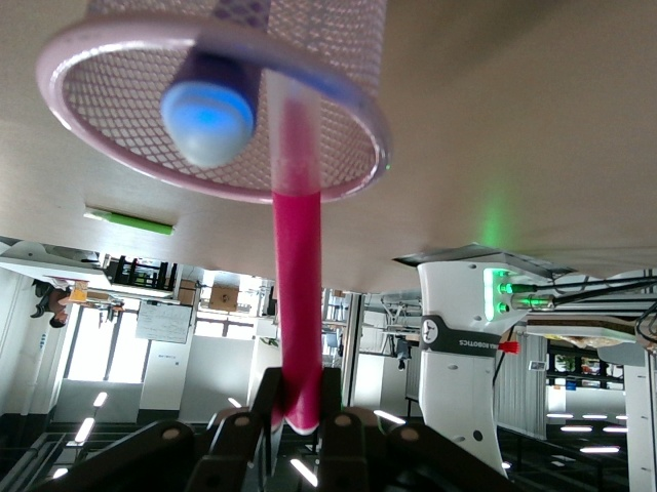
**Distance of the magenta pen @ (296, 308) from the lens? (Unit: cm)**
13.1cm

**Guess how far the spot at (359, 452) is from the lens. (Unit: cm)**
10.2cm

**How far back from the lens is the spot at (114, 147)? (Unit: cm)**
12.2cm

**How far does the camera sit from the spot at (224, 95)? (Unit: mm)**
75mm

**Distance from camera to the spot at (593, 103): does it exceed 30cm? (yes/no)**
No

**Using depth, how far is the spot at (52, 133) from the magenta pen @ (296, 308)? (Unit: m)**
0.338m

